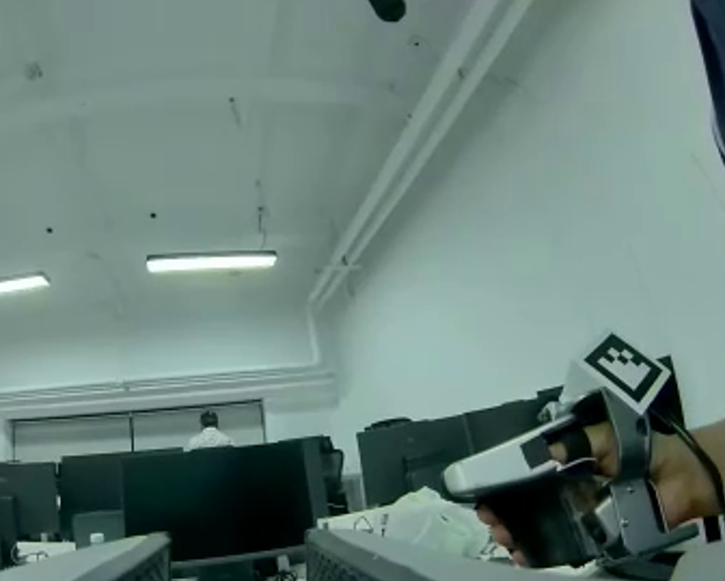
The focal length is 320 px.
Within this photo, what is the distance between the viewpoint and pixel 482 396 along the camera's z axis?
227.3cm

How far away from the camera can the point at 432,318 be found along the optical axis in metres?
2.779

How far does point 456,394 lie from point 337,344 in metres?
2.078

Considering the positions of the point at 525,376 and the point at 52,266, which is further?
the point at 52,266

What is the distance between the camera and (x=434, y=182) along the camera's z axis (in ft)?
9.063

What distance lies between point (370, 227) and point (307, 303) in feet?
5.707

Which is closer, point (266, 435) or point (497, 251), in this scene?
point (497, 251)

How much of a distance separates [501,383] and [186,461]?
1.993 meters

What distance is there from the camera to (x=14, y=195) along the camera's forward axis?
1754mm

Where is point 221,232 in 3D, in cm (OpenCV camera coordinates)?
(-141.1, -66.2, 323.5)

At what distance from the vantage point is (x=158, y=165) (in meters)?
2.289

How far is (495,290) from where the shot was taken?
225.8 cm

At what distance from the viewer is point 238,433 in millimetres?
3589

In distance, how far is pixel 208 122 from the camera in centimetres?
217.1

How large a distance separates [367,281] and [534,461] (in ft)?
11.479

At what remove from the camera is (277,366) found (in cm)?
364.1

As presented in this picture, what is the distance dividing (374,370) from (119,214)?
299.2 cm

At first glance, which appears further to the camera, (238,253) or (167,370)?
(167,370)

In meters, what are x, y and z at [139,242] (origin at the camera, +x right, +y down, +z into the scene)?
(-2.174, -0.601, 2.832)

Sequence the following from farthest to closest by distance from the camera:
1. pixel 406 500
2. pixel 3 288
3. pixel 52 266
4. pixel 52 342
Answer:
pixel 52 342 → pixel 52 266 → pixel 3 288 → pixel 406 500

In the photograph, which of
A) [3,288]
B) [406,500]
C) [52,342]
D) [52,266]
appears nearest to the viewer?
[406,500]

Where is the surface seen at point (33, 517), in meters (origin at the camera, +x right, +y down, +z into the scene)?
(-1.230, 0.853, 0.615)

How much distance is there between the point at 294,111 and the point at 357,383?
9.263 feet
